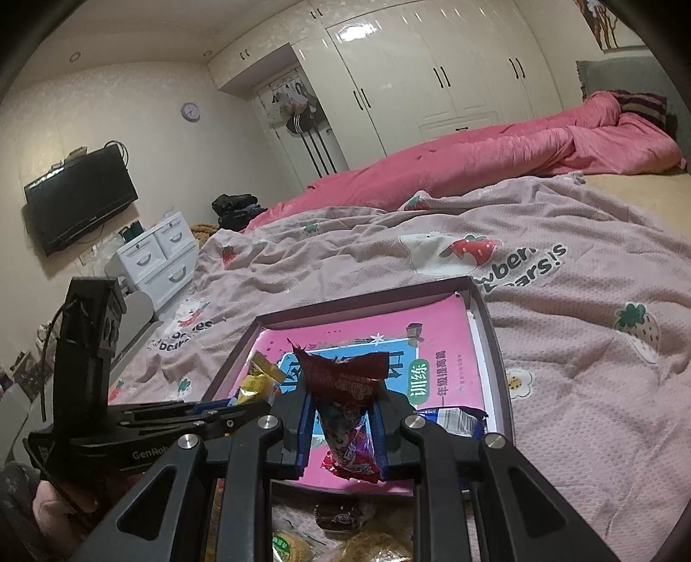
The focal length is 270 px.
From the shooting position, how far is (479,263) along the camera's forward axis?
0.305 metres

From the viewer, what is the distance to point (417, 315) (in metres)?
0.295

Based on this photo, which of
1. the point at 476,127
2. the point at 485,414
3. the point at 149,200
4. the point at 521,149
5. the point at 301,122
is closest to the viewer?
the point at 485,414

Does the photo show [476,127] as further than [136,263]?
Yes

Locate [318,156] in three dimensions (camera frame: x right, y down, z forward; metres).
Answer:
(-0.301, -1.840, 2.988)

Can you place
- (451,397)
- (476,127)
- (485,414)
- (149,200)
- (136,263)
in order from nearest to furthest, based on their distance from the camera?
(485,414) → (451,397) → (136,263) → (149,200) → (476,127)

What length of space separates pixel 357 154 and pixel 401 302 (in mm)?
2492

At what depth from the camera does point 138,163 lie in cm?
133.4

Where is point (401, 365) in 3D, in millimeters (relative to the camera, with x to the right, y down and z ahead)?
(57, 60, 248)

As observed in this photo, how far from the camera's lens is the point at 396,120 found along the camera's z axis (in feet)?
6.630

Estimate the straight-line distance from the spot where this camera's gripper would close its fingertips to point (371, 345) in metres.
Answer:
0.161

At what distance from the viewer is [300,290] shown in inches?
17.69

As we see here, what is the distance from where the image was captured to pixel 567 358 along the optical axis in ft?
0.527

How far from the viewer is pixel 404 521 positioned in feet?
0.421

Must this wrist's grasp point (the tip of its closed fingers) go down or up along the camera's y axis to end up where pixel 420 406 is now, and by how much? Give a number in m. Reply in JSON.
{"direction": "down", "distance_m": 0.050}

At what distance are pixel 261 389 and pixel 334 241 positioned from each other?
16.24 inches

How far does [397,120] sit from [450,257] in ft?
7.781

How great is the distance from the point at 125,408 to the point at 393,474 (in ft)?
0.654

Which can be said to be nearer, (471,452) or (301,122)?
(471,452)

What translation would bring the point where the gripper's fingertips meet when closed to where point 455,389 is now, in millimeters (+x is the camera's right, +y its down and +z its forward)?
(94, 36, 71)

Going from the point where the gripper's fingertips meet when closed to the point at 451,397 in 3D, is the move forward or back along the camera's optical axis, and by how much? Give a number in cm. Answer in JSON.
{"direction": "forward", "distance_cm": 6.7}

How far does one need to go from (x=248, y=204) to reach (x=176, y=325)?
187.8cm

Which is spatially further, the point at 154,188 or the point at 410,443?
the point at 154,188

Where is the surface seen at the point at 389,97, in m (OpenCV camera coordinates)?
(0.439, -1.895, 1.888)

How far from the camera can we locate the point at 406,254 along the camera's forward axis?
0.392 meters

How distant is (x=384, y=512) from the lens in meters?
0.139

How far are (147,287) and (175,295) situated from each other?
0.628 ft
